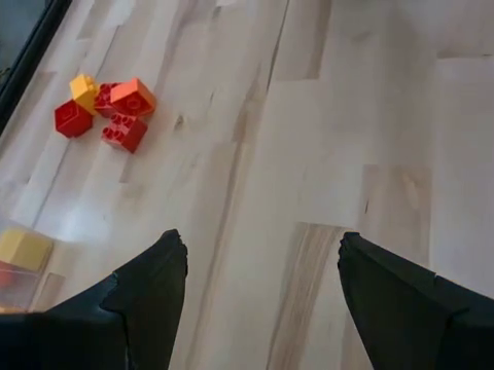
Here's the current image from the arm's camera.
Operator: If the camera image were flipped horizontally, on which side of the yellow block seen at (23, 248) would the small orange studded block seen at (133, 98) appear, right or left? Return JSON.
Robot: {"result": "left"}
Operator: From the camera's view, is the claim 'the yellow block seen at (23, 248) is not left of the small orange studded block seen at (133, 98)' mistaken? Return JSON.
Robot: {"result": "yes"}
